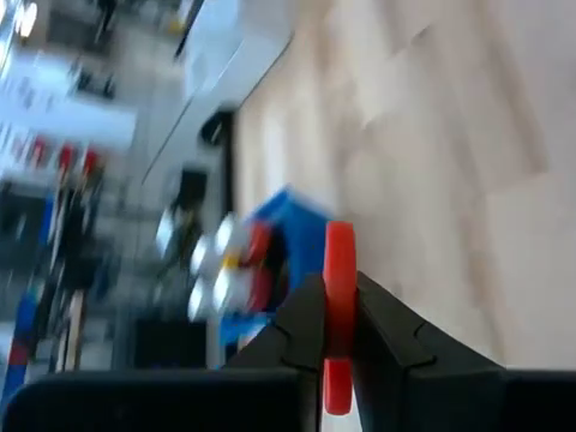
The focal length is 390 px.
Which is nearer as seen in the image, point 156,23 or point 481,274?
point 481,274

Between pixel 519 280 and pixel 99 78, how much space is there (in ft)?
14.889

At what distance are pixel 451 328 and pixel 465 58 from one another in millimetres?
188

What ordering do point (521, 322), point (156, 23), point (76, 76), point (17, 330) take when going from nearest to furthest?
point (521, 322)
point (17, 330)
point (76, 76)
point (156, 23)

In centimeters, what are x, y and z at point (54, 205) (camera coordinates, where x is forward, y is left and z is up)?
(319.0, 189.4, 8.2)

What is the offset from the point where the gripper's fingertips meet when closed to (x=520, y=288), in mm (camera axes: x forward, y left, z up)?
(108, -120, -21)

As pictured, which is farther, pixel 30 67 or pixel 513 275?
pixel 30 67

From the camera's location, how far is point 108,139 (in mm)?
3727

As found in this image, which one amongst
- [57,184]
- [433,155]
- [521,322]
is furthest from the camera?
[57,184]

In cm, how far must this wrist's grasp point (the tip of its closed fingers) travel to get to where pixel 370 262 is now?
22.1

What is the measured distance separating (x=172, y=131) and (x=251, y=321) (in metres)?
3.963

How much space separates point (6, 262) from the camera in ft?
9.902

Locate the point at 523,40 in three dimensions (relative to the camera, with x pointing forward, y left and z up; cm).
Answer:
(23.7, -14.7, 11.0)

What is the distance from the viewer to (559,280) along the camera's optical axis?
0.656 feet

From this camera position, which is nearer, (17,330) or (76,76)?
(17,330)

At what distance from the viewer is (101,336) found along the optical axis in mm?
2707

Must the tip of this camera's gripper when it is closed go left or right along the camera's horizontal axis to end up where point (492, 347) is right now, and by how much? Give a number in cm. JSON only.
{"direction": "right", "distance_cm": 10.8}

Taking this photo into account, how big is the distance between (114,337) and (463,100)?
9.725 feet

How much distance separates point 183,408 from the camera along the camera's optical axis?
3.5 cm

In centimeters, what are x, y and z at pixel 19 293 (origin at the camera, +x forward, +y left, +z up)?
(303.7, 207.7, -60.0)

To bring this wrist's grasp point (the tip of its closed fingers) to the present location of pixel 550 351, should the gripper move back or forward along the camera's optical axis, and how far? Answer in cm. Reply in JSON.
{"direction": "forward", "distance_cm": 8.9}

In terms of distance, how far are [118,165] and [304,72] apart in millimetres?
3667

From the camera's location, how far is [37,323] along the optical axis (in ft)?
9.146

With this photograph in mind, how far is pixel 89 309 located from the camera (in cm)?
273.2

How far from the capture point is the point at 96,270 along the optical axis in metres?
2.852

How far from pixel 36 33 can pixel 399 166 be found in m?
4.717

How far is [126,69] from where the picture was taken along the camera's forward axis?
4.157 m
